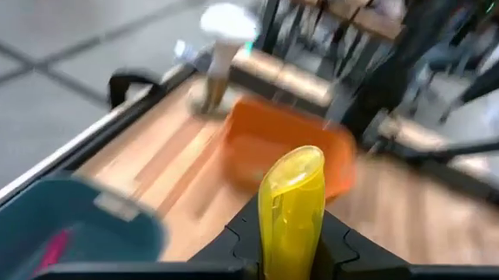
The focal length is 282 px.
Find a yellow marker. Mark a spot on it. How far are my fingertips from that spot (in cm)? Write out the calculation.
Where the fingertips would meet: pixel (283, 207), depth: about 11.0 cm
Yellow marker: pixel (291, 216), depth: about 6.5 cm
Ahead = object depth - fingertip depth = 6.5 - 11.0 = -4.5 cm
Right of the fingertips: about -0.2 cm
Down from the fingertips: about -0.6 cm
Straight-line distance = sqrt(ahead^2 + right^2 + down^2) = sqrt((-4.5)^2 + (-0.2)^2 + (-0.6)^2) = 4.5 cm
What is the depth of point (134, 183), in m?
0.394
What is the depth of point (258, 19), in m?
1.786
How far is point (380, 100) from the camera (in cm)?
53.3
